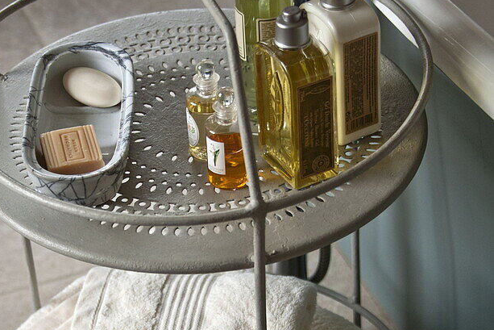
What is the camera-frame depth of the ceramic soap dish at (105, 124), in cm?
196.2
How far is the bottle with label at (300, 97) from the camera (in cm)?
178.8
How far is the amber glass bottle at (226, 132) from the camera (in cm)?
184.2
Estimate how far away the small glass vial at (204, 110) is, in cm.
187.5
